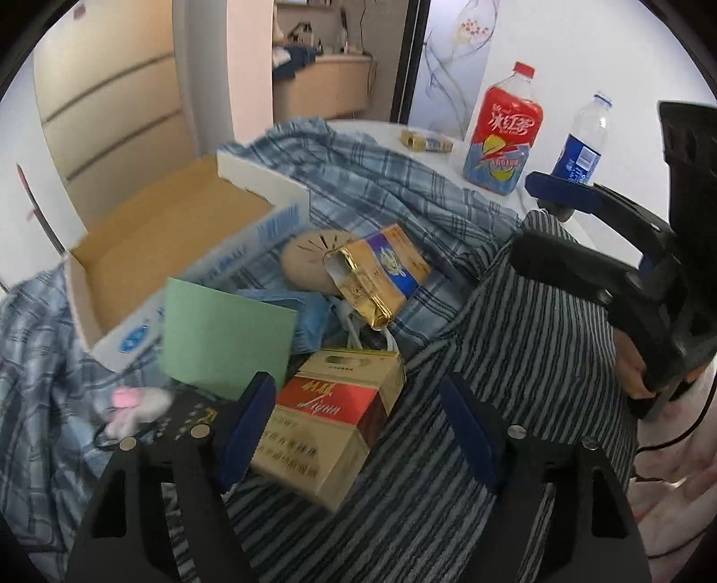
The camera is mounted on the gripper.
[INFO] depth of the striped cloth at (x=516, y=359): 166 mm
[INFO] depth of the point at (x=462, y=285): 228 mm
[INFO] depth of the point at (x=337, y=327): 204 mm
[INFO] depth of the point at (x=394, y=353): 152 mm
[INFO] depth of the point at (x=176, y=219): 267 mm
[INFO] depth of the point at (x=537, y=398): 148 mm
